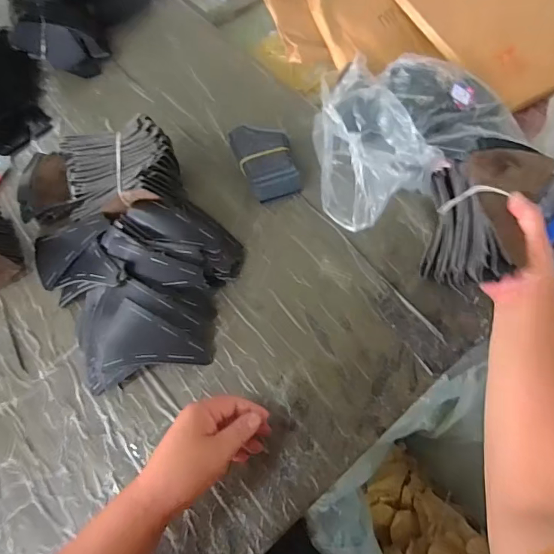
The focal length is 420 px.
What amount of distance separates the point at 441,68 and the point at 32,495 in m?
0.737

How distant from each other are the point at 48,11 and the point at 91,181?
16.76 inches

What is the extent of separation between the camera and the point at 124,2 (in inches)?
30.39

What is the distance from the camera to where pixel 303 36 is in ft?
2.296

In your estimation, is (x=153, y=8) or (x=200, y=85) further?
(x=153, y=8)

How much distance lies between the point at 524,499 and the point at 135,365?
0.394m

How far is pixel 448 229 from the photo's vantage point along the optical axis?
497 millimetres

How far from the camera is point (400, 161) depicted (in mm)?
455

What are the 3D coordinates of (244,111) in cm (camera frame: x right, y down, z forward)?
(-5.5, -27.3, 66.3)

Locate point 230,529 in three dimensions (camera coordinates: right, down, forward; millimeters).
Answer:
(-47, 245, 434)

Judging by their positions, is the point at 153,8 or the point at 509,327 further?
the point at 153,8

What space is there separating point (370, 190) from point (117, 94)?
1.575 feet

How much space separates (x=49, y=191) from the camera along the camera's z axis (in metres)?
0.568

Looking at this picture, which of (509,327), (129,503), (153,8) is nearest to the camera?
(129,503)

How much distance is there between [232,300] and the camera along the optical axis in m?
0.536

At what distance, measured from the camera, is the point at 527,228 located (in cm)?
42.6

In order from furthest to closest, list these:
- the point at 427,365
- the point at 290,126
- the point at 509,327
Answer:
the point at 290,126 > the point at 427,365 > the point at 509,327

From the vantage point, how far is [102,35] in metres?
0.781

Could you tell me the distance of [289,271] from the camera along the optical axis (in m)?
0.547

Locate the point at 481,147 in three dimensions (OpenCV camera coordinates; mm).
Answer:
(215, -141, 443)

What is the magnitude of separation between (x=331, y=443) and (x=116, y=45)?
759mm

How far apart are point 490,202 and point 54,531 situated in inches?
21.85
